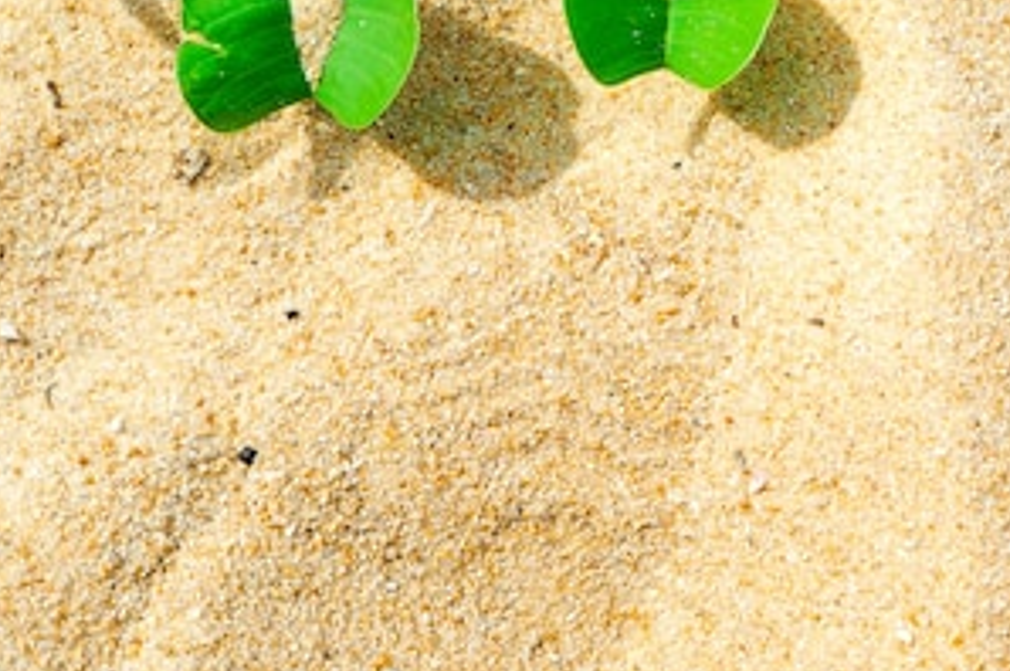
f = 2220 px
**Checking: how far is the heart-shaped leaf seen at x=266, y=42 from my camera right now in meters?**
0.538 metres.

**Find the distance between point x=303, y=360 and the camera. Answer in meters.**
0.534 metres.

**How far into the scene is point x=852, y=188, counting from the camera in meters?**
0.553 metres.

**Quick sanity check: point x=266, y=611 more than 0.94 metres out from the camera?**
No.

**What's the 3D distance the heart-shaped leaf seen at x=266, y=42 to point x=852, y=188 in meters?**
0.149 metres.

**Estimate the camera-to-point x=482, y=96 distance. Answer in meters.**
0.567 metres.

